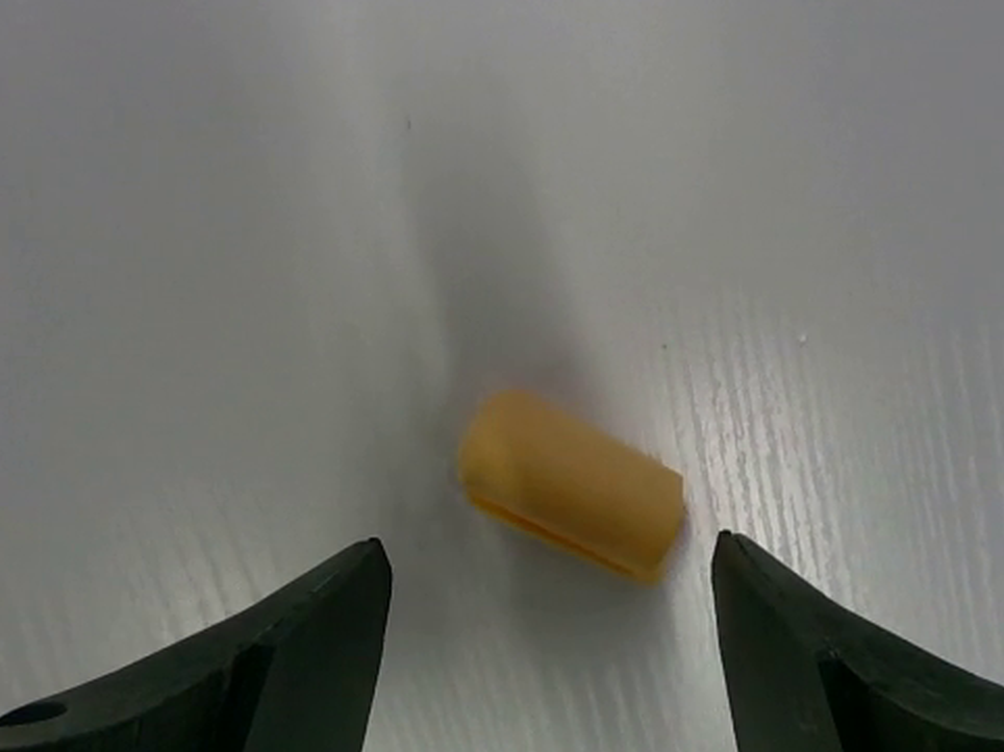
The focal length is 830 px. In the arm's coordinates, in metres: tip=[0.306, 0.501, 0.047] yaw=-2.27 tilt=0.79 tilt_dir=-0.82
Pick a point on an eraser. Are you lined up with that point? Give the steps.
Eraser: at (540, 469)
Spot straight below the gripper: (549, 550)
Offset right in the picture ~ -0.001 m
Offset up in the picture ~ 0.016 m
Picture right, in the arm's axes = (cos(yaw), sin(yaw)) = (cos(-2.27), sin(-2.27)) = (-0.644, -0.765)
Picture up, in the arm's axes = (-sin(yaw), cos(yaw)) = (0.765, -0.644)
Move = offset right * picture right + offset up * picture up = -0.001 * (-0.644, -0.765) + 0.016 * (0.765, -0.644) = (0.013, -0.010) m
New position = tip + move = (0.306, 0.501) + (0.013, -0.010) = (0.319, 0.491) m
Length of the move = sqrt(0.013**2 + (-0.010)**2) = 0.016 m
Lined up (within 0.02 m)? 0.016 < 0.02, so yes
